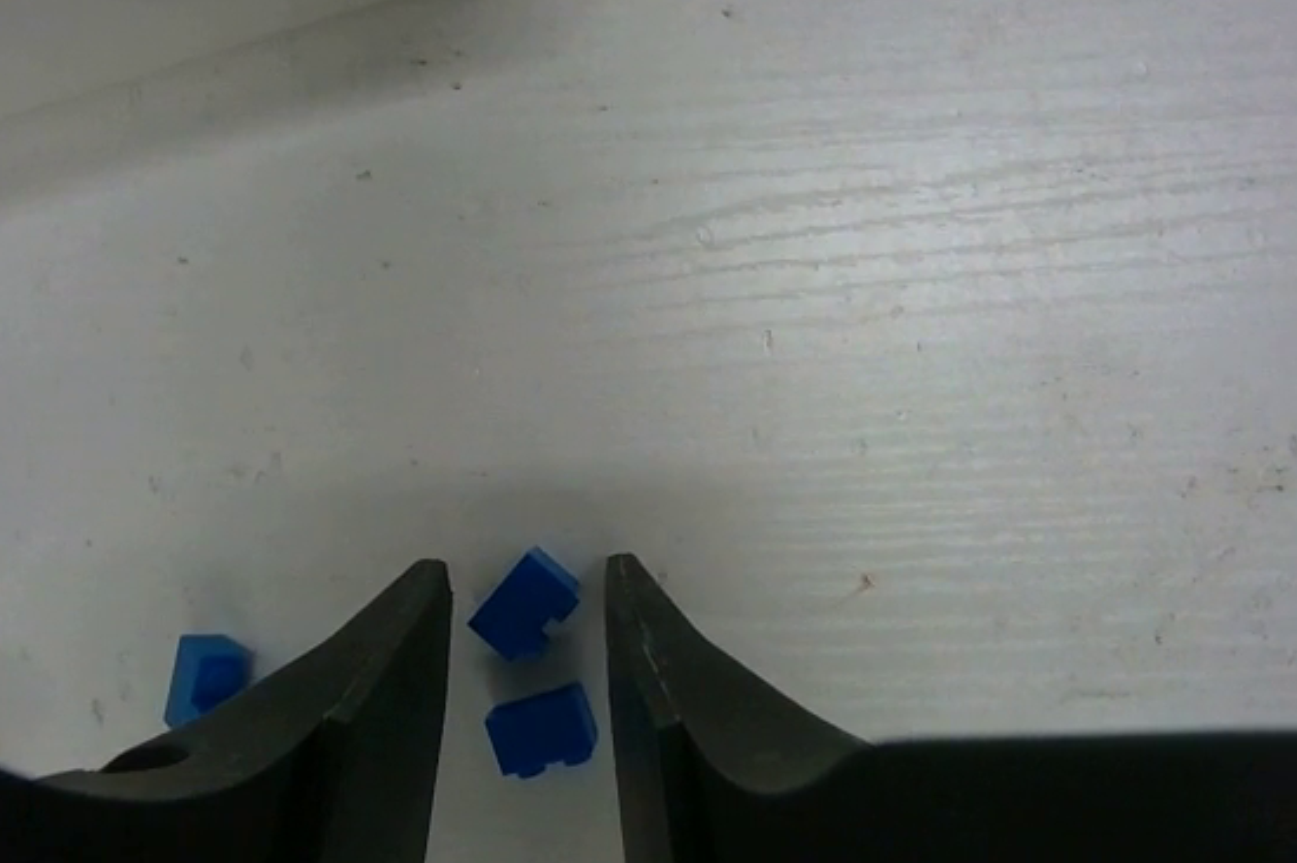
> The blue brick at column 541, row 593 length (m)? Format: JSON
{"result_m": 0.017}
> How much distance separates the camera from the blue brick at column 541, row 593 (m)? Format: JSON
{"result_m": 0.150}
